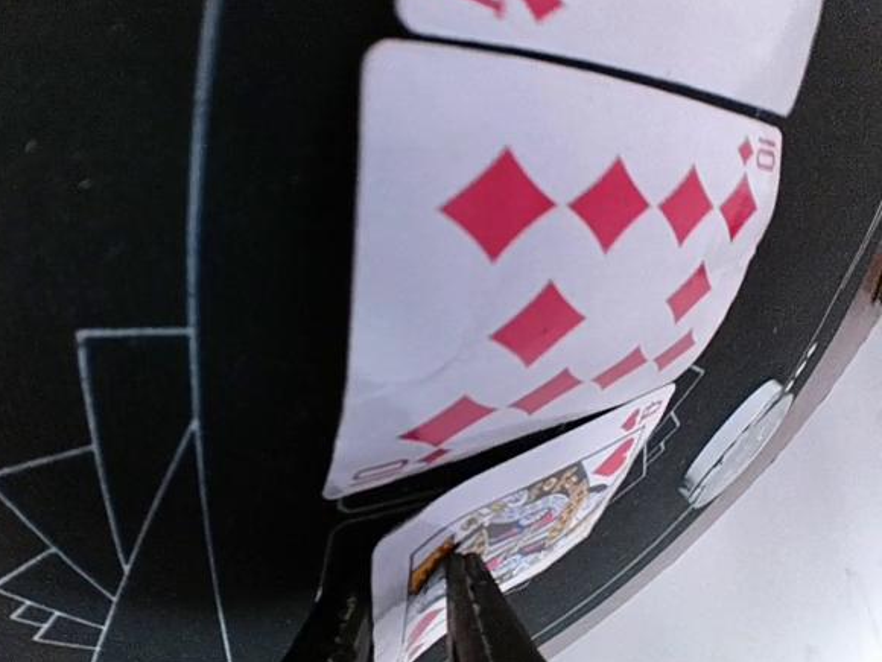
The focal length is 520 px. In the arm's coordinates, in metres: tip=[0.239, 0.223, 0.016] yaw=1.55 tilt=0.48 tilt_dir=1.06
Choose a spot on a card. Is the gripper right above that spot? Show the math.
Card: at (718, 14)
Spot straight below the gripper: (410, 576)
Offset right in the image: about 0.049 m
Offset up in the image: about 0.097 m
Image right, in the arm's axes = (cos(yaw), sin(yaw)) = (cos(1.55), sin(1.55)) = (0.021, 1.000)
Image up, in the arm's axes = (-sin(yaw), cos(yaw)) = (-1.000, 0.021)
Move = offset right * image right + offset up * image up = 0.049 * (0.021, 1.000) + 0.097 * (-1.000, 0.021) = (-0.096, 0.051) m
New position = tip + move = (0.239, 0.223) + (-0.096, 0.051) = (0.143, 0.274) m
Length of the move = sqrt((-0.096)^2 + 0.051^2) = 0.109 m
Lined up (within 0.02 m)? 0.109 >= 0.02, so no
